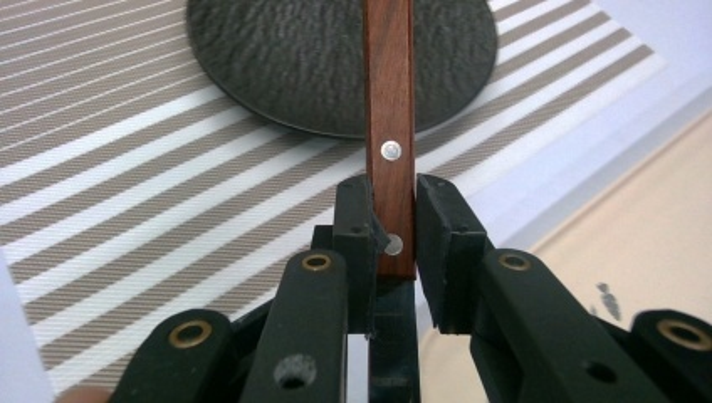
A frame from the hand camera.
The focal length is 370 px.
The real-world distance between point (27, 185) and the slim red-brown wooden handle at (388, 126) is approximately 0.21 meters.
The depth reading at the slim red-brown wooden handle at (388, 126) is 0.10 meters.
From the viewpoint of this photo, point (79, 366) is 0.16 meters away.
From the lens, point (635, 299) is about 0.20 meters away.
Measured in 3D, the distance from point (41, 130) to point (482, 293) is 0.25 meters.
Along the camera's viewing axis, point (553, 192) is 0.23 meters out.
